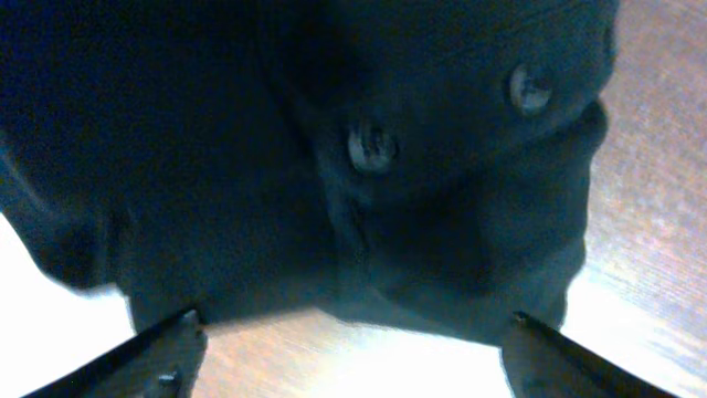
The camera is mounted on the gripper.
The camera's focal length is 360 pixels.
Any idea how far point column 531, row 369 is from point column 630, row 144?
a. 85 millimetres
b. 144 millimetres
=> b
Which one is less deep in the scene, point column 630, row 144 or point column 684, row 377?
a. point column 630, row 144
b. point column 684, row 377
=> a
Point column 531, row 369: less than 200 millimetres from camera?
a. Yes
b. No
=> a
